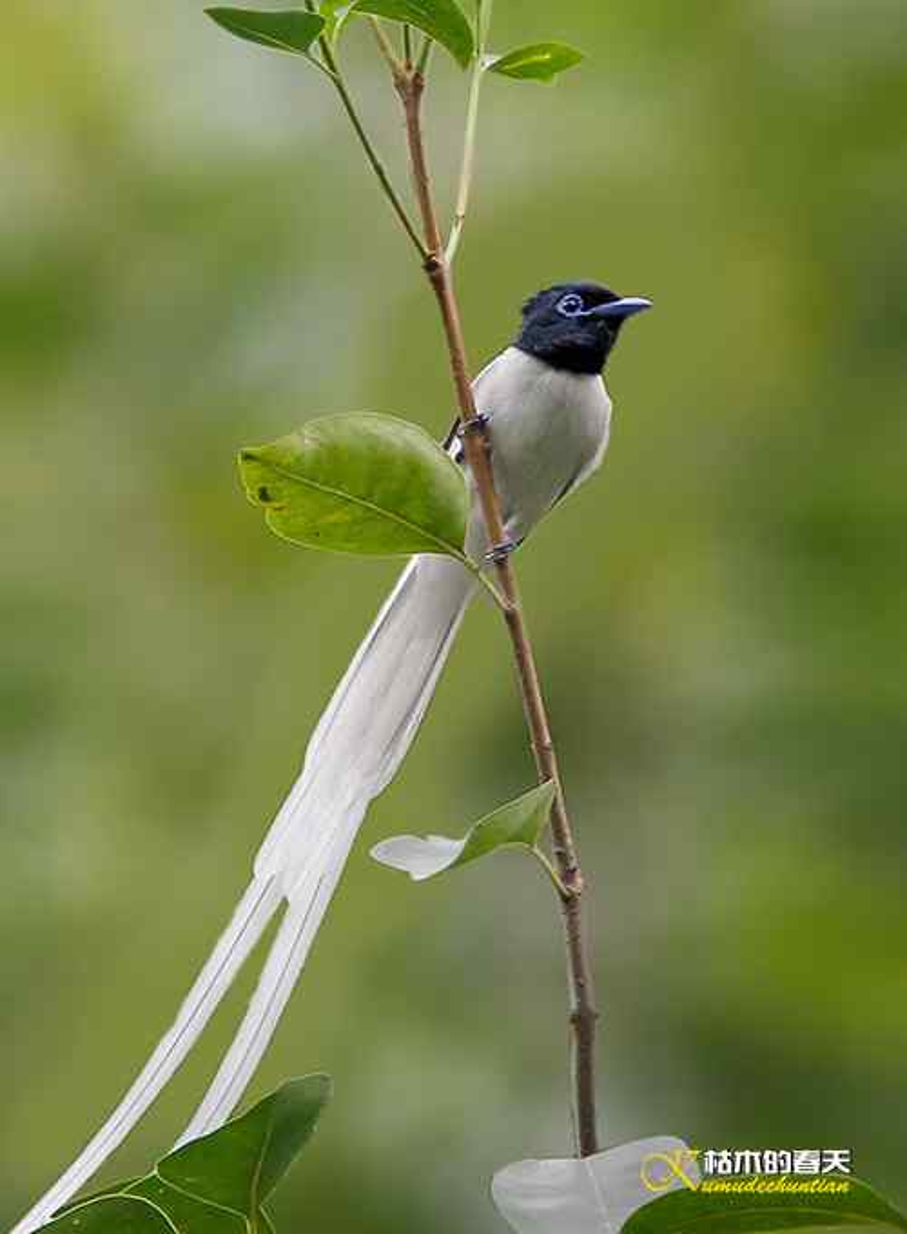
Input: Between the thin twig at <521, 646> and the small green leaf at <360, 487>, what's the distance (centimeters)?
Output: ~7.0 cm
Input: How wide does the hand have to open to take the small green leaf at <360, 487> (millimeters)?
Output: ~43 mm
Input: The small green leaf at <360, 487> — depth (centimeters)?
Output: ~82.1 cm
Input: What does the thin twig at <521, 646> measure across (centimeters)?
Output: ~0.5 cm
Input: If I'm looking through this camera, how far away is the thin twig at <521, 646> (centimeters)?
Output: ~83.4 cm
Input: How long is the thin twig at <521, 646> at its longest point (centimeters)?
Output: ~32.9 cm
